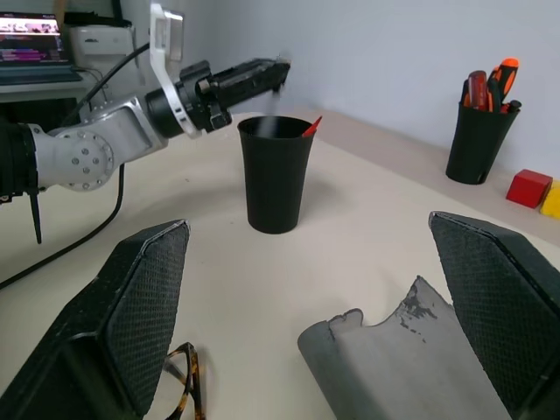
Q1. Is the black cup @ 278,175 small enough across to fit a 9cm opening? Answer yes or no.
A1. Yes.

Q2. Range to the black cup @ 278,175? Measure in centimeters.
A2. The estimated depth of the black cup @ 278,175 from the camera is 34.7cm.

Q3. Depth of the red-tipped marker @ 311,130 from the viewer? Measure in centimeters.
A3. In this image, the depth of the red-tipped marker @ 311,130 is roughly 34.7cm.

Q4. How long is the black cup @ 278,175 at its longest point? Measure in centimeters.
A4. The overall length of the black cup @ 278,175 works out to 13.0cm.

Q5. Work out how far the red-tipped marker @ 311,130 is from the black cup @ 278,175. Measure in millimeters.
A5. The distance from the red-tipped marker @ 311,130 to the black cup @ 278,175 is 56mm.

